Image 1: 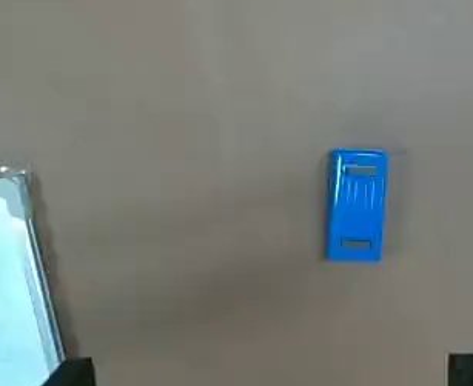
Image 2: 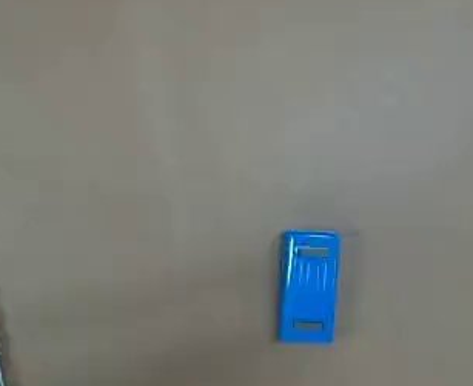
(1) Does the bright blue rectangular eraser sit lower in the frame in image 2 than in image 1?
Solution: Yes.
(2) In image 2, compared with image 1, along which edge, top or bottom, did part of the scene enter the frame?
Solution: Top.
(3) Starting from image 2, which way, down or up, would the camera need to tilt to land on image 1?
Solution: Down.
